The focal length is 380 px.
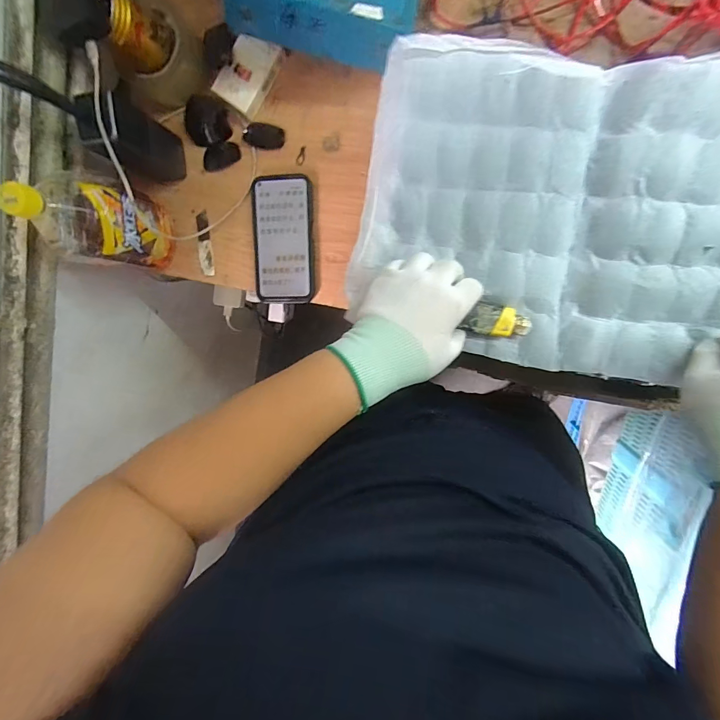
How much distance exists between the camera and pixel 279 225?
1.676 feet

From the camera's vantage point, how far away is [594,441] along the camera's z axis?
100.7 centimetres

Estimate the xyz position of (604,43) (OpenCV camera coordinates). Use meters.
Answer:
(0.280, -0.364, 0.440)

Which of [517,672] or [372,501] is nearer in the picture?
[517,672]

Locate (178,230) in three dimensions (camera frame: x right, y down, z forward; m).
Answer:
(-0.255, -0.181, 0.538)

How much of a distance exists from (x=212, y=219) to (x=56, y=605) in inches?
18.93

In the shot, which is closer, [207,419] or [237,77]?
[207,419]

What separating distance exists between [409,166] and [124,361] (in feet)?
1.826

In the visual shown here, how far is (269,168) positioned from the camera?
520mm

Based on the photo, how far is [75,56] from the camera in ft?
1.454

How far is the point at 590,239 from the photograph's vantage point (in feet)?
1.256

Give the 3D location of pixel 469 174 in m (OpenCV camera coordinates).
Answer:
(0.109, -0.185, 0.382)

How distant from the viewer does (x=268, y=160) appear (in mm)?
517

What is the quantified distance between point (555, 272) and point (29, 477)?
0.668m

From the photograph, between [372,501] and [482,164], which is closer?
[372,501]

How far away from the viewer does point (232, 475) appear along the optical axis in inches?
11.51

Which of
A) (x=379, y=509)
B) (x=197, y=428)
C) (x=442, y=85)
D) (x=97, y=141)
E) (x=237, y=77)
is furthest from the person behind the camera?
(x=237, y=77)

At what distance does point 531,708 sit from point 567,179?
40.3 centimetres

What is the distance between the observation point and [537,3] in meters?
0.434

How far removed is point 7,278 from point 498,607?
558 mm

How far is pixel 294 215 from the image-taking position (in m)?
0.506

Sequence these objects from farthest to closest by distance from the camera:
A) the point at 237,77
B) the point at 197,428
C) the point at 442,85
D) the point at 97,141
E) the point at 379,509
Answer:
the point at 237,77
the point at 97,141
the point at 442,85
the point at 197,428
the point at 379,509

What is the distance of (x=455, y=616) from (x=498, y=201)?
353 millimetres
